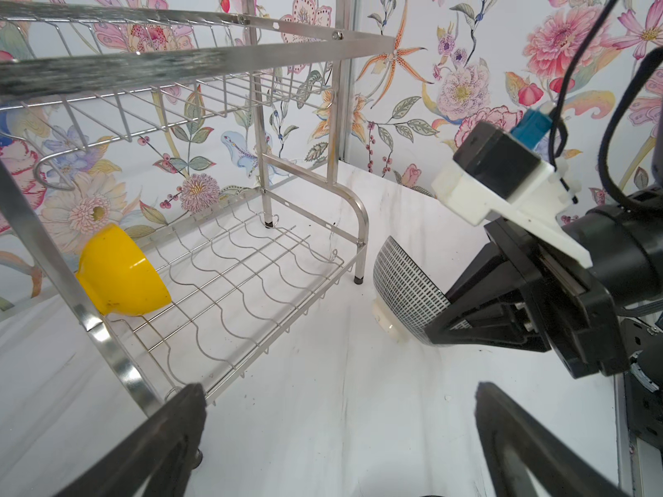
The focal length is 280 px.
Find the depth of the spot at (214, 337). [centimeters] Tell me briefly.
Looks like 39.9 centimetres.
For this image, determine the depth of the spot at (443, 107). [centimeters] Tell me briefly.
I'd say 67.5 centimetres.
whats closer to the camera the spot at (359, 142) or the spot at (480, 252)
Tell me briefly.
Looks like the spot at (480, 252).
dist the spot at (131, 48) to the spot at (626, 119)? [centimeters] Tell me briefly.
I get 86.5 centimetres.
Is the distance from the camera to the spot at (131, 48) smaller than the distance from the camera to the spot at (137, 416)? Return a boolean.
False
